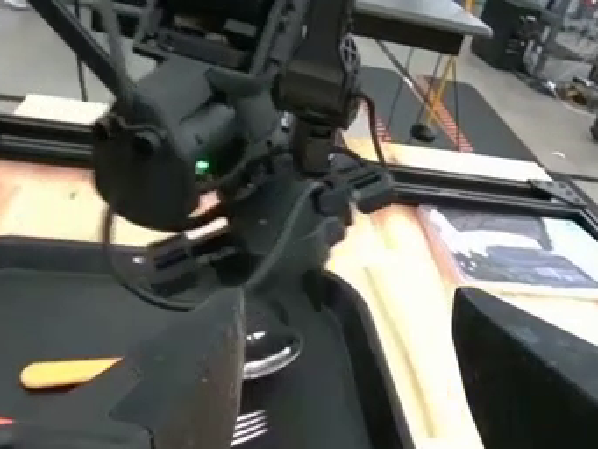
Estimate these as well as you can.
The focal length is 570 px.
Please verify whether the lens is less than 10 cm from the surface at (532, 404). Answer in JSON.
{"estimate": true}

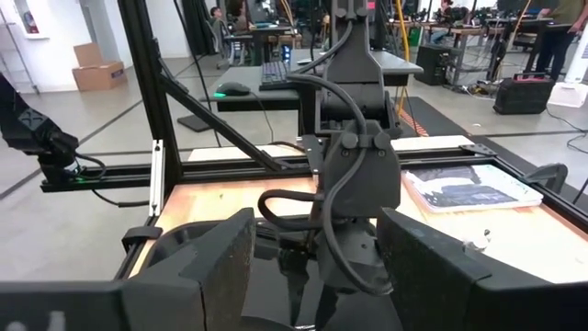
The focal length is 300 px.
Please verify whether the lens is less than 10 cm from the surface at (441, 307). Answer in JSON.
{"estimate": true}

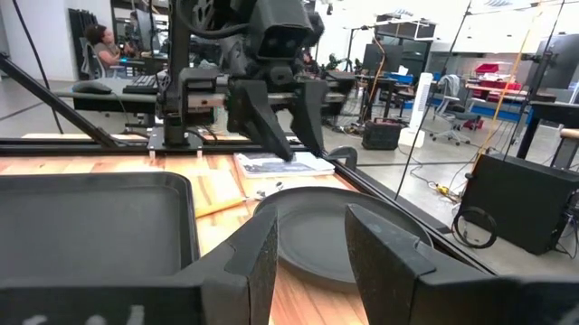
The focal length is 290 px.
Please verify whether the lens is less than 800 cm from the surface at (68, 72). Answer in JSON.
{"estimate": true}

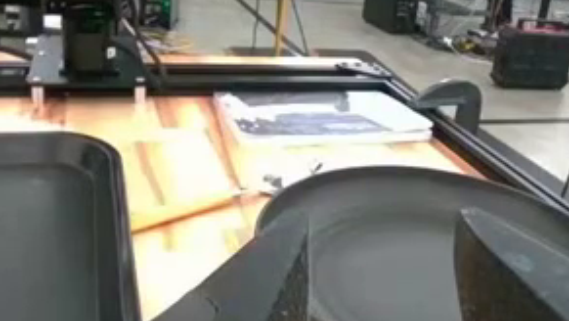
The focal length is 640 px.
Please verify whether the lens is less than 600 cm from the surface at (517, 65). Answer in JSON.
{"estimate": true}

